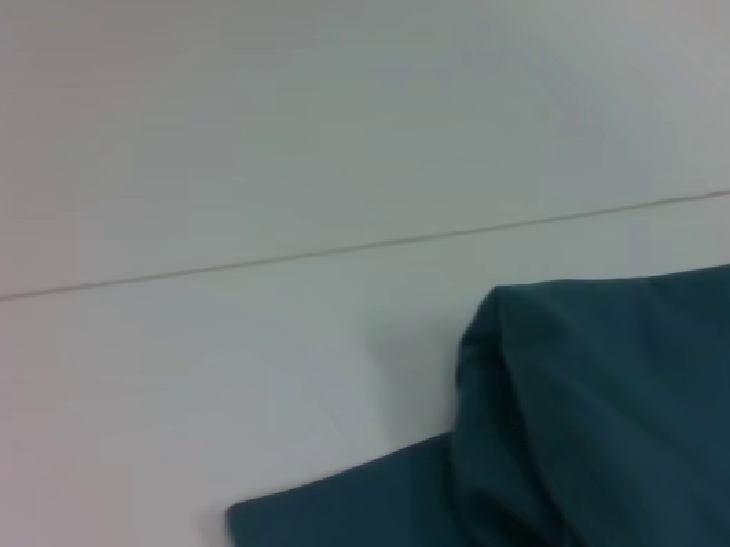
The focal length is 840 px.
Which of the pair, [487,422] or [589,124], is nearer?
[487,422]

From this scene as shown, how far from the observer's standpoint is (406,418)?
0.959 feet

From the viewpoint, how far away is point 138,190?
1.239 ft

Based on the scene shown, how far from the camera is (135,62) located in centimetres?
47.0

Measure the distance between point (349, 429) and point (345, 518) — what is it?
0.116 ft

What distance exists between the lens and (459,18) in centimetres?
56.5

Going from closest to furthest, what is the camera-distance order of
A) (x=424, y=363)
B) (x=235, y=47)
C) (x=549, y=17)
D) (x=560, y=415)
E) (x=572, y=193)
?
(x=560, y=415)
(x=424, y=363)
(x=572, y=193)
(x=235, y=47)
(x=549, y=17)

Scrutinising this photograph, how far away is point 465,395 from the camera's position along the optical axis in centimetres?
28.7

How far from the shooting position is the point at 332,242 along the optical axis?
362mm

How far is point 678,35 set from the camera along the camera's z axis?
580 millimetres

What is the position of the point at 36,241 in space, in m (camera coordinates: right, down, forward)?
(-0.134, -0.013, 0.344)

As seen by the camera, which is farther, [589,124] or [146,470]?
[589,124]

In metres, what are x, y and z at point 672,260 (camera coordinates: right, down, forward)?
(0.137, -0.006, 0.378)

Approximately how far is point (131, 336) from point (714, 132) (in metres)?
0.343

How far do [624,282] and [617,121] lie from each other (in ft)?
0.563

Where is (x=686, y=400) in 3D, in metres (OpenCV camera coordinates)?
(0.115, 0.046, 0.304)

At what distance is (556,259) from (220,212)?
0.490 feet

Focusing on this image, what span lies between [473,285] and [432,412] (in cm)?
7.4

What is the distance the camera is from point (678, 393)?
12.05 inches

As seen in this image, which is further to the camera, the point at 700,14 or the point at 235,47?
the point at 700,14

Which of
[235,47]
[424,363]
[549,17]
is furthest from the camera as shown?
[549,17]

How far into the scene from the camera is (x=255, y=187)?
1.274 feet

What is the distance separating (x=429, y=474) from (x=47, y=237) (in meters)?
0.187
